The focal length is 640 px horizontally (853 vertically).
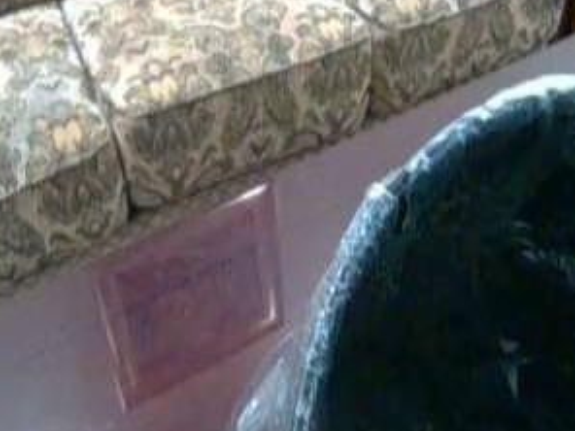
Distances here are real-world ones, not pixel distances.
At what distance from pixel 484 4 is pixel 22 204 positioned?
1.035m

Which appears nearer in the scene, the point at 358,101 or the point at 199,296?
the point at 199,296

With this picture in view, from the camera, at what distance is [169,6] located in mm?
1450

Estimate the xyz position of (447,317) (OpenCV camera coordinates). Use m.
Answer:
(0.070, 0.034, 0.283)

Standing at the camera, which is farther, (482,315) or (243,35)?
(243,35)

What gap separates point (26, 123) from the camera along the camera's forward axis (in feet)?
3.911

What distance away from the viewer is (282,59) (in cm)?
130.3

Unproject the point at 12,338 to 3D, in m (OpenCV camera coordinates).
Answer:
(-0.348, 0.116, 0.766)

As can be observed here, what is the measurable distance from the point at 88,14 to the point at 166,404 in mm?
1024

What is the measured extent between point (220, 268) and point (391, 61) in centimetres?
73.6

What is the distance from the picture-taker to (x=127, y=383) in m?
0.705

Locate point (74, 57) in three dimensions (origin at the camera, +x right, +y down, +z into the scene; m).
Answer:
(-0.464, -0.258, 1.369)

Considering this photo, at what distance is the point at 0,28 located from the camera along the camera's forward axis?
4.885 ft

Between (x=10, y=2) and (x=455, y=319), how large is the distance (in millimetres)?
1540

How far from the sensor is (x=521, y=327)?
0.298 m

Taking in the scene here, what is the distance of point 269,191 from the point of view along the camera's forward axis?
90.3 cm

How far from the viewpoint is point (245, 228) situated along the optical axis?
0.869 meters

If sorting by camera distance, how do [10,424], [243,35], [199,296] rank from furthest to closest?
[243,35] → [199,296] → [10,424]

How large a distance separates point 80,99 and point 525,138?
112.5cm

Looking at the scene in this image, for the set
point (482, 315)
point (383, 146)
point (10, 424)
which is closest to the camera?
point (482, 315)

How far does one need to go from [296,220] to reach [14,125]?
2.096 feet

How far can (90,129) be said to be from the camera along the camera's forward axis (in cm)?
120.4

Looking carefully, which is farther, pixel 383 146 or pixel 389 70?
pixel 389 70
